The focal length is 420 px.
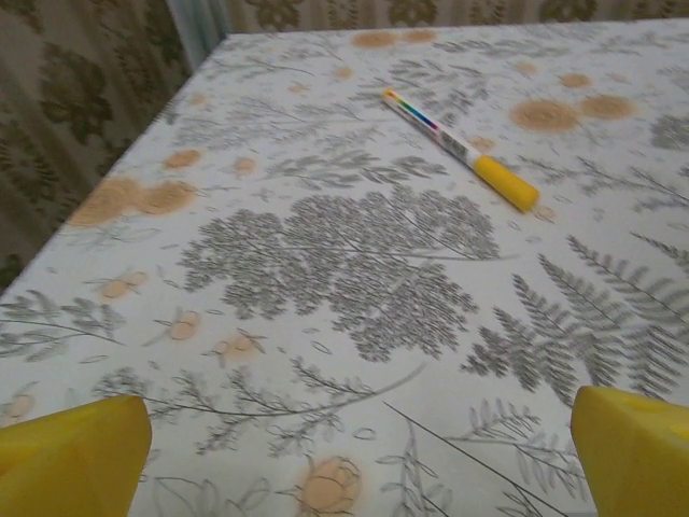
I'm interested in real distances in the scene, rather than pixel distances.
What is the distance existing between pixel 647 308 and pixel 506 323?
2.28 inches

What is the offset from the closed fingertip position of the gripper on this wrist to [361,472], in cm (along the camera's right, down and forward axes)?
(0.3, 3.7, 4.5)

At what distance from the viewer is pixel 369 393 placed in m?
0.16

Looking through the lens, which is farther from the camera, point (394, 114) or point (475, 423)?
point (394, 114)

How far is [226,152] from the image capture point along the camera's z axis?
0.28m

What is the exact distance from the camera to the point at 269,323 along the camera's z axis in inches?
7.17

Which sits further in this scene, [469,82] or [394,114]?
[469,82]

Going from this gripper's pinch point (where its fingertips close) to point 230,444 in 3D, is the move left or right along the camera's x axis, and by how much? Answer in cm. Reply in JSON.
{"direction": "left", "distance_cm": 4.4}

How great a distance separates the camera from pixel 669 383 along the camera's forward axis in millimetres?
149

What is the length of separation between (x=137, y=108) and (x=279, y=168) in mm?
214

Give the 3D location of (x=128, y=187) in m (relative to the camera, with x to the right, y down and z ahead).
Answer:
(-0.137, -0.044, 0.260)

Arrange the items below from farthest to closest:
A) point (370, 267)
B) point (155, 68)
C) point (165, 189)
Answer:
point (155, 68) > point (165, 189) > point (370, 267)

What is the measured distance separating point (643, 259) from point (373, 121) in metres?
0.18

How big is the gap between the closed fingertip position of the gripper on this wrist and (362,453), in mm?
59

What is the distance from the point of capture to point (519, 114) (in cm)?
27.3

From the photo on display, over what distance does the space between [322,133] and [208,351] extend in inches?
6.57

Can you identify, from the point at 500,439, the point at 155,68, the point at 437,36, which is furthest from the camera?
the point at 155,68

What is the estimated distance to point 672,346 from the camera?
15.8 cm

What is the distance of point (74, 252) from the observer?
22.5 centimetres

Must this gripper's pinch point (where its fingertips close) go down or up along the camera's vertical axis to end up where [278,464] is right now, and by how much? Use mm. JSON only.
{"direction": "down", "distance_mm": 36}

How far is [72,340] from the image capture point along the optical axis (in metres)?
0.19

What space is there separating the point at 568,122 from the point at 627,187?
2.62 inches

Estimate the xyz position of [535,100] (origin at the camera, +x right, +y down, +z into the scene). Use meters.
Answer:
(0.128, -0.108, 0.284)

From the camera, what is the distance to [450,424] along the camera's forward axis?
0.481 ft

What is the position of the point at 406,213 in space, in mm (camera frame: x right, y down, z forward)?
(31, -24, 221)

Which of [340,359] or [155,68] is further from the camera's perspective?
[155,68]

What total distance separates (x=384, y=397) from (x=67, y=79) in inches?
13.08
